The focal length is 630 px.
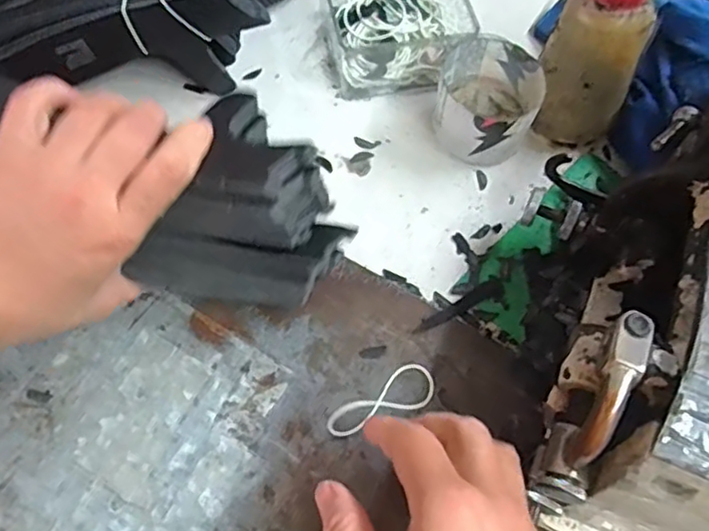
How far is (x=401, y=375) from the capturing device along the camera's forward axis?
0.371 metres

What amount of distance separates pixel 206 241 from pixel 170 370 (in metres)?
0.086

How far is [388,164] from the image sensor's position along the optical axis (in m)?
0.438

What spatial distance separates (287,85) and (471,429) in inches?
11.72

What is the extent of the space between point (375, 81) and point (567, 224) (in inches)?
6.89

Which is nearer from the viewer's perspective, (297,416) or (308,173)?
(308,173)

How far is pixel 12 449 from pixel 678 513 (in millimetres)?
328

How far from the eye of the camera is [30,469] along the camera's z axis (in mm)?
339

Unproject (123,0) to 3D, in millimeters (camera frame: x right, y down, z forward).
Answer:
(-142, -163, 390)

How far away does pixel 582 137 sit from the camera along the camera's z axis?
1.445ft

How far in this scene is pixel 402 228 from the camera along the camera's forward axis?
416 mm

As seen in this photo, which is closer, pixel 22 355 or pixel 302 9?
pixel 22 355

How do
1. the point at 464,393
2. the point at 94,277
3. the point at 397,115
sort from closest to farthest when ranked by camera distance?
the point at 94,277
the point at 464,393
the point at 397,115

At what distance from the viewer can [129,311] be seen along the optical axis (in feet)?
1.238

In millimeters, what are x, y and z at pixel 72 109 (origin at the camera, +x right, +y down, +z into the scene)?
(-130, -72, 293)

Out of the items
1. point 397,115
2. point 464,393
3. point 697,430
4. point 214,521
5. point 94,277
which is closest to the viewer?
point 697,430

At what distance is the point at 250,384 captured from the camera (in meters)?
0.365

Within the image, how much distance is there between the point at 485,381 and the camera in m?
0.372

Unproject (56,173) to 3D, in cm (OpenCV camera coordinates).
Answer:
(-13.3, -4.1, 28.4)

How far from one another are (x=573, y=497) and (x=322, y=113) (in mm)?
298

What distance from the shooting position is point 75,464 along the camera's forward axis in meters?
0.341

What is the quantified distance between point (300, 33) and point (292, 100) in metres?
0.066

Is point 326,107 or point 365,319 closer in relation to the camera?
point 365,319
